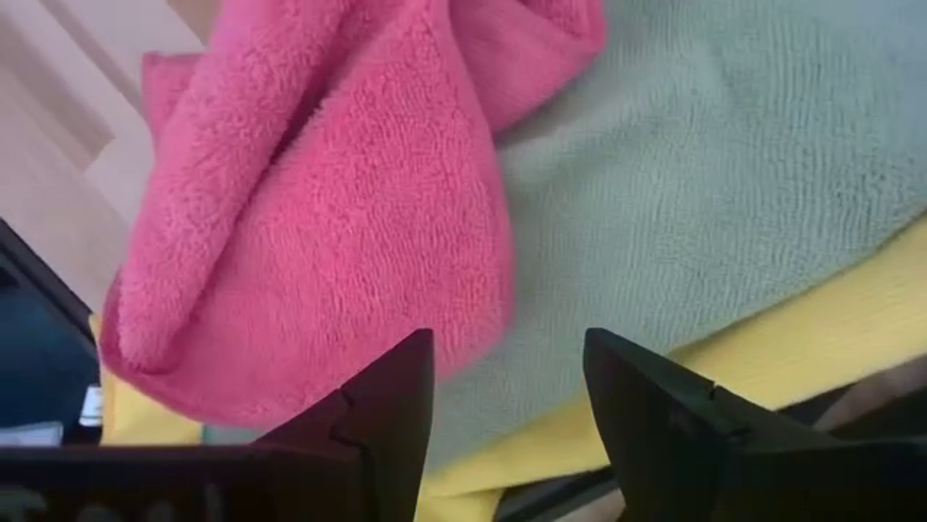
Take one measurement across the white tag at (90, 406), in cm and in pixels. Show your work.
True span ≈ 2.0 cm
Edges: (90, 386), (90, 425)
Span in the image = 425 − 386 = 39 px
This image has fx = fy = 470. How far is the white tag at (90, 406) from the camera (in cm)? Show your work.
Depth = focal length × true span / span in the image = 470 × 2.0 / 39 = 24.1 cm
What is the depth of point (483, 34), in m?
0.125
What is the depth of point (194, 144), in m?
0.147
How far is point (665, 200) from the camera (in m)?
0.136
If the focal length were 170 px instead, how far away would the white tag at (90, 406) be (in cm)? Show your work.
Depth = focal length × true span / span in the image = 170 × 2.0 / 39 = 8.7 cm
